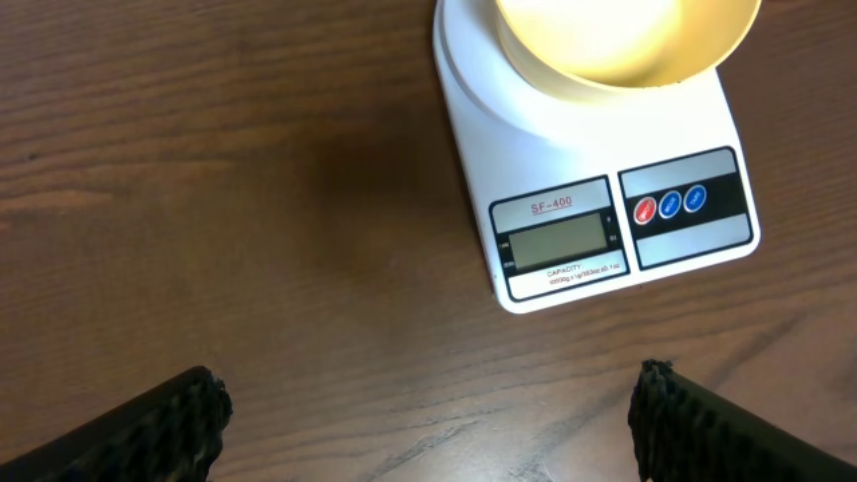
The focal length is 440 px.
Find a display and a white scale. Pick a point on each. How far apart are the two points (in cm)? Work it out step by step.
Display: at (569, 238), depth ≈ 23.4 cm
White scale: at (608, 182), depth ≈ 23.5 cm
Gap in the image plane ≈ 3.7 cm
Depth gap = 23.5 − 23.4 = 0.1 cm
Straight-line distance = √(gap in the image plane² + depth gap²) = √(3.7² + 0.1²) = 3.7 cm
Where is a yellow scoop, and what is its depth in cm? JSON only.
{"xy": [608, 44], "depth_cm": 22.1}
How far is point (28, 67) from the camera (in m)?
0.260
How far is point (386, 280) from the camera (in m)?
0.248
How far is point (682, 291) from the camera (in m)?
0.249
